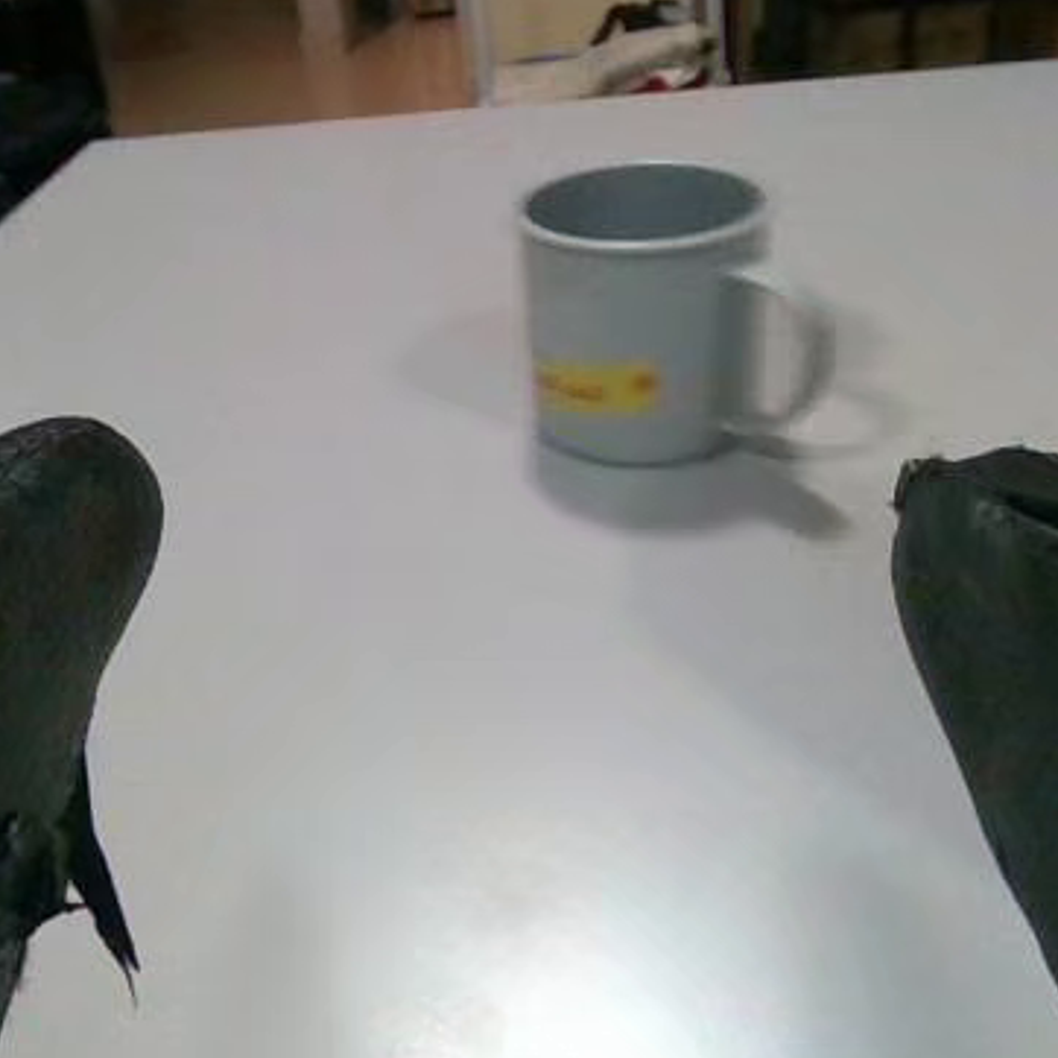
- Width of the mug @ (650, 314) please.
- approximately 8.1 cm
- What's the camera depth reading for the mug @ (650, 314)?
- approximately 34.8 cm
